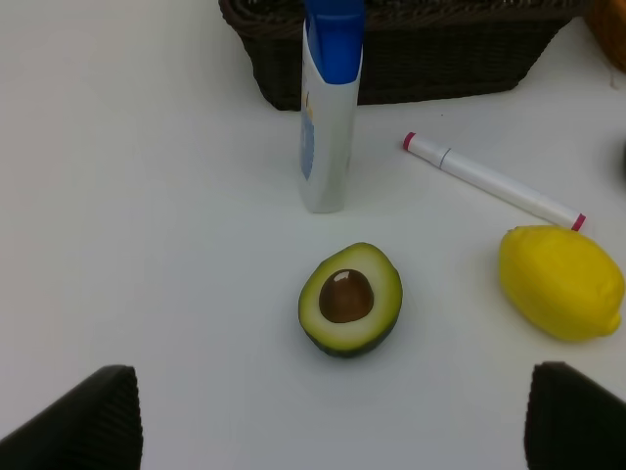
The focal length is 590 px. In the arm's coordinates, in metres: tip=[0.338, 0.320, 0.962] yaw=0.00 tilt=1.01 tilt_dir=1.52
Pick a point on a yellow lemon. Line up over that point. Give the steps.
Yellow lemon: pixel (560, 281)
Spot straight below the gripper: below the image
Gap right in the image ≈ 0.166 m
Gap up in the image ≈ 0.146 m
Image right, in the arm's axes = (cos(yaw), sin(yaw)) = (cos(0.00), sin(0.00)) = (1.000, 0.000)
Image up, in the arm's axes = (-sin(yaw), cos(yaw)) = (0.000, 1.000)
Move = gap right * image right + gap up * image up = 0.166 * (1.000, 0.000) + 0.146 * (0.000, 1.000) = (0.166, 0.146) m
New position = tip + move = (0.338, 0.320) + (0.166, 0.146) = (0.504, 0.466) m
Length of the move = sqrt(0.166^2 + 0.146^2) = 0.221 m
Lined up already (within 0.02 m)? 0.221 >= 0.02, so no
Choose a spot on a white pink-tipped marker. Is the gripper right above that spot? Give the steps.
White pink-tipped marker: pixel (491, 180)
Spot straight below the gripper: below the image
Gap right in the image ≈ 0.160 m
Gap up in the image ≈ 0.271 m
Image right, in the arm's axes = (cos(yaw), sin(yaw)) = (cos(0.00), sin(0.00)) = (1.000, 0.000)
Image up, in the arm's axes = (-sin(yaw), cos(yaw)) = (0.000, 1.000)
Move = gap right * image right + gap up * image up = 0.160 * (1.000, 0.000) + 0.271 * (0.000, 1.000) = (0.160, 0.271) m
New position = tip + move = (0.338, 0.320) + (0.160, 0.271) = (0.498, 0.591) m
Length of the move = sqrt(0.160^2 + 0.271^2) = 0.315 m
Lined up (within 0.02 m)? 0.315 >= 0.02, so no
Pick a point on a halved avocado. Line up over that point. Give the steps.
Halved avocado: pixel (350, 300)
Spot straight below the gripper: below the image
Gap right in the image ≈ 0.035 m
Gap up in the image ≈ 0.138 m
Image right, in the arm's axes = (cos(yaw), sin(yaw)) = (cos(0.00), sin(0.00)) = (1.000, 0.000)
Image up, in the arm's axes = (-sin(yaw), cos(yaw)) = (0.000, 1.000)
Move = gap right * image right + gap up * image up = 0.035 * (1.000, 0.000) + 0.138 * (0.000, 1.000) = (0.035, 0.138) m
New position = tip + move = (0.338, 0.320) + (0.035, 0.138) = (0.373, 0.458) m
Length of the move = sqrt(0.035^2 + 0.138^2) = 0.142 m
Lined up already (within 0.02 m)? 0.142 >= 0.02, so no
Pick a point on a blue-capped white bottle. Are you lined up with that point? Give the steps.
Blue-capped white bottle: pixel (329, 102)
Spot straight below the gripper: below the image
Gap right in the image ≈ 0.016 m
Gap up in the image ≈ 0.238 m
Image right, in the arm's axes = (cos(yaw), sin(yaw)) = (cos(0.00), sin(0.00)) = (1.000, 0.000)
Image up, in the arm's axes = (-sin(yaw), cos(yaw)) = (0.000, 1.000)
Move = gap right * image right + gap up * image up = 0.016 * (1.000, 0.000) + 0.238 * (0.000, 1.000) = (0.016, 0.238) m
New position = tip + move = (0.338, 0.320) + (0.016, 0.238) = (0.354, 0.558) m
Length of the move = sqrt(0.016^2 + 0.238^2) = 0.239 m
Lined up (within 0.02 m)? 0.239 >= 0.02, so no
